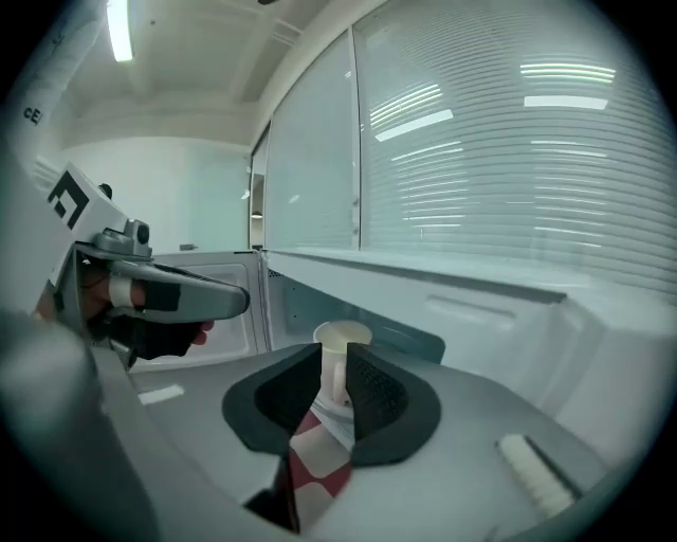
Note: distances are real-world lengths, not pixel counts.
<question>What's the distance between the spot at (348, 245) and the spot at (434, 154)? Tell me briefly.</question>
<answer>They're about 38.4 cm apart.</answer>
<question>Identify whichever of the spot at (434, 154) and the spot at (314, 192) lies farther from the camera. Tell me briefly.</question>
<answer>Probably the spot at (314, 192).</answer>
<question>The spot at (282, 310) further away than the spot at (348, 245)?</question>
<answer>no</answer>
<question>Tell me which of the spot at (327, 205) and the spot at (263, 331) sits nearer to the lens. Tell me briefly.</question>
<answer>That's the spot at (263, 331).</answer>
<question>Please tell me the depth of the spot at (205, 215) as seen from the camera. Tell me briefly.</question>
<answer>164.5 cm from the camera.</answer>
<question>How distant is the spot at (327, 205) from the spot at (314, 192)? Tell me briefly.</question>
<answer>Best guess: 13.4 cm.</answer>
